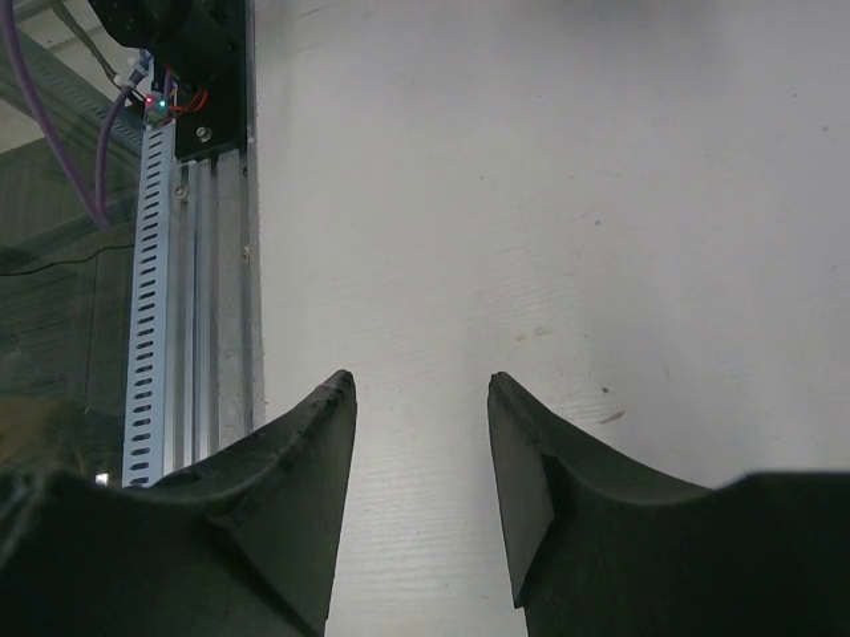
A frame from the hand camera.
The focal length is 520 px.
How much space is there between your fingertips and the metal rail at <193, 266>? Round it. Spell it out.
Answer:
thirty-five centimetres
